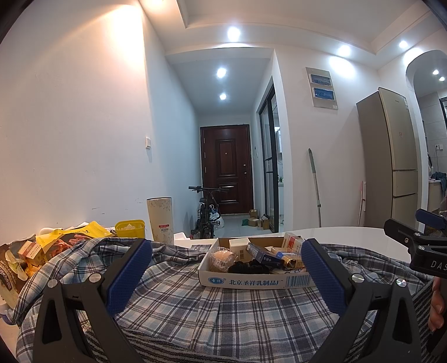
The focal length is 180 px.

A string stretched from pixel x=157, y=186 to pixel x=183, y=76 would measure 175.8 centimeters.
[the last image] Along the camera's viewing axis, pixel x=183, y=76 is 230.9 centimeters out.
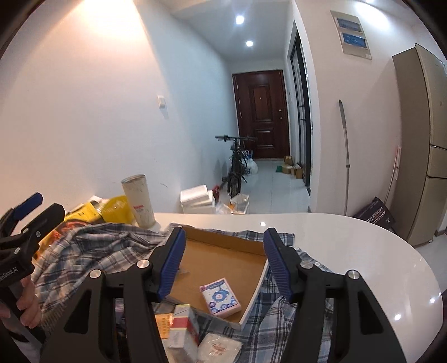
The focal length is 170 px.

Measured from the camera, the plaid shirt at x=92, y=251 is 36.2 centimeters away.
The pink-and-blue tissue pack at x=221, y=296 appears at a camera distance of 24.7 centimeters.
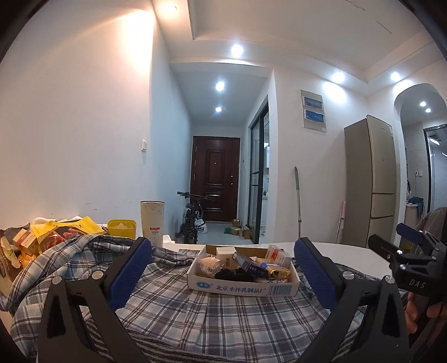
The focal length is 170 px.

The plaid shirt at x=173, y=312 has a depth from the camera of 23.6 centimeters.
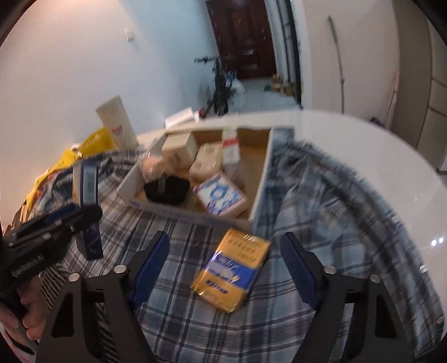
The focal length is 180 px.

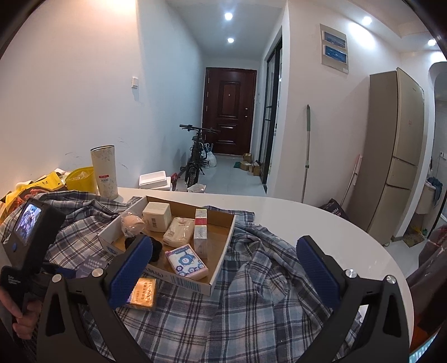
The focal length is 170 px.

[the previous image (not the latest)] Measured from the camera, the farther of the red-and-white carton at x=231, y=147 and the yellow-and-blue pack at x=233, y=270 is the red-and-white carton.
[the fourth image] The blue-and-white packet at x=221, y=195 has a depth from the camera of 23.9 centimeters.
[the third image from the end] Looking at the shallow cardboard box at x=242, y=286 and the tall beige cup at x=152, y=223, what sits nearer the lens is the shallow cardboard box.
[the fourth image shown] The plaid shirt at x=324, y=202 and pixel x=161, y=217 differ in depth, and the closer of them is the plaid shirt at x=324, y=202.
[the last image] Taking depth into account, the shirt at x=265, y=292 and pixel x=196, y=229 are 16.1 centimeters apart.
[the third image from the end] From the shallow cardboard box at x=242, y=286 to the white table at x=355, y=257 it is 46.6 centimeters.
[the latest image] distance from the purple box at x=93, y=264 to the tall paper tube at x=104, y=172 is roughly 29.2 centimeters
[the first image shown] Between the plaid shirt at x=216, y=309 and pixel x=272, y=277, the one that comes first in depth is the plaid shirt at x=216, y=309.
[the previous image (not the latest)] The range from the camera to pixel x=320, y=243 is 17.5 centimeters.
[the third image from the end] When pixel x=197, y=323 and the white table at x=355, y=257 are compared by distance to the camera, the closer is pixel x=197, y=323.
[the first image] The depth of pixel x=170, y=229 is 53.8 centimeters.
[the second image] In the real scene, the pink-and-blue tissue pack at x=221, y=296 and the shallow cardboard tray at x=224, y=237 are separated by 15.2 centimeters, point to point.
